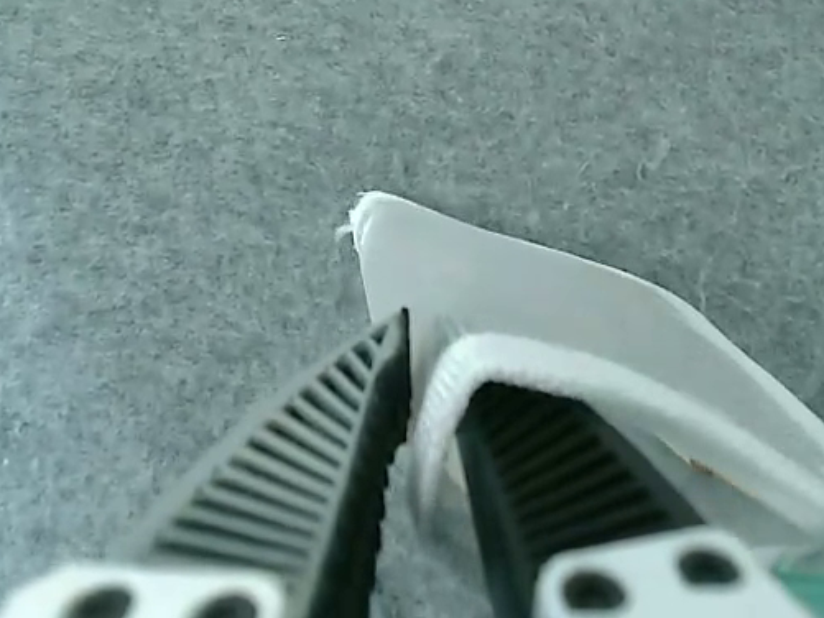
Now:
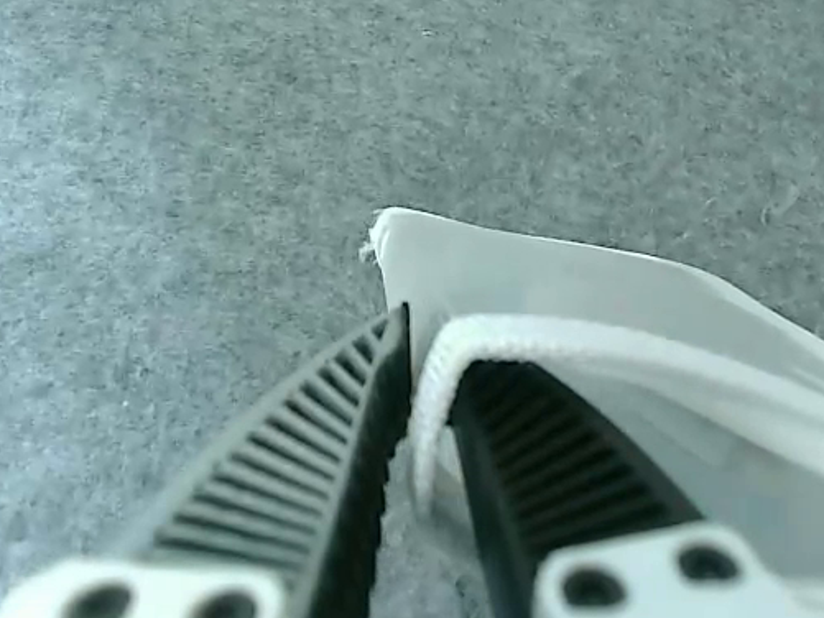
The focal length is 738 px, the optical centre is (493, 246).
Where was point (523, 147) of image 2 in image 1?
[394, 139]
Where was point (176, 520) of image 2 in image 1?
on the gripper
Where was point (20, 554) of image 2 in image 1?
out of view
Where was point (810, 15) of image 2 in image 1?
out of view
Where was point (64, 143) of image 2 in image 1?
out of view
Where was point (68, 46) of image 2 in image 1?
out of view
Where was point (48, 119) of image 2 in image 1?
out of view
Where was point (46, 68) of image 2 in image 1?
out of view
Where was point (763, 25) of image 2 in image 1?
out of view
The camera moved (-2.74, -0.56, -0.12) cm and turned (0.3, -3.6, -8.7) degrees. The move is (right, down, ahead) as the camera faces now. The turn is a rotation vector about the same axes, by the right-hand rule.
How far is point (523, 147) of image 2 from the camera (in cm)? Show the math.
In image 1: (394, 139)
Lens distortion: small
Corrected for the turn = (394, 139) rotated by (-0.3, 3.6, 8.7) degrees = (458, 133)
Parallax in x = 458 − 523 = -65 px
Pixels from centre = 458 − 493 = -35 px
Depth = (focal length × move right − pixels from centre × move ahead) / parallax = (738 × (-2.74) − (-35) × (-0.12)) / (-65) = (-2022.12 − 4.2) / (-65) = -2026.32 / (-65) = 31.2 cm
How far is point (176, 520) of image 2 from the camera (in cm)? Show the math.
In image 1: it moves with the camera, so can't triangulate
Estimated depth ≈ 8.5 cm
